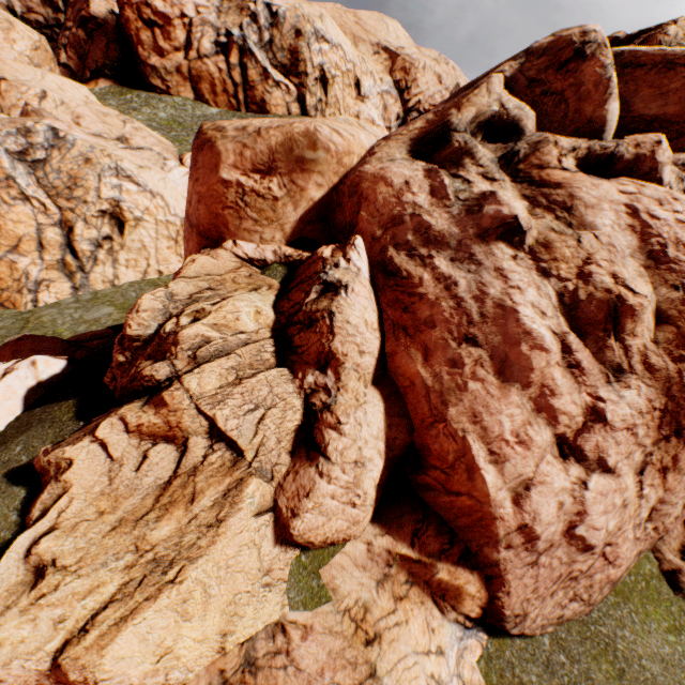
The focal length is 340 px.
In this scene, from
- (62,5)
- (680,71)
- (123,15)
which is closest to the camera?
(680,71)

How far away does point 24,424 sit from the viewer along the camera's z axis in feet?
22.1

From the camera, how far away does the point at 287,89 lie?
5012 cm

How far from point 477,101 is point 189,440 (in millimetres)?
8583

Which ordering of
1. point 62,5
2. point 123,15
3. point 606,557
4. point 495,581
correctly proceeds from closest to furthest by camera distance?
point 495,581 → point 606,557 → point 123,15 → point 62,5

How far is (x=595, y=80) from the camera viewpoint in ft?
24.9

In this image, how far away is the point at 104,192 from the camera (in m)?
17.9

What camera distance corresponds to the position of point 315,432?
5.82 metres

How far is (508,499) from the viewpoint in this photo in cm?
505

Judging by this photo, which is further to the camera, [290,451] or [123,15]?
[123,15]

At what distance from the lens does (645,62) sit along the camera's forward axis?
8594mm

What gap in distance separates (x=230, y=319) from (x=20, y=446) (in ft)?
14.5

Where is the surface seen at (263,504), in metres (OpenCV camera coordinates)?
(-1.25, 2.57, 5.43)

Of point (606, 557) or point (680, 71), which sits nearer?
point (606, 557)

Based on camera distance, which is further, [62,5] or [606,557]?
[62,5]

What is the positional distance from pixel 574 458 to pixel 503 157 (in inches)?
229

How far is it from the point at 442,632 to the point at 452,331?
4592 millimetres

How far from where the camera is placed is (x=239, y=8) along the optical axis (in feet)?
153

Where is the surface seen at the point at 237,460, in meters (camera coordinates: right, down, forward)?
(-1.76, 1.97, 5.70)

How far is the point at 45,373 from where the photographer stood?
25.6ft

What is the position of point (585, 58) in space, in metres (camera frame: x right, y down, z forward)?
(5.37, -6.27, 7.56)

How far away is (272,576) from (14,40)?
5811 centimetres

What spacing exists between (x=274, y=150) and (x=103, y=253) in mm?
16094
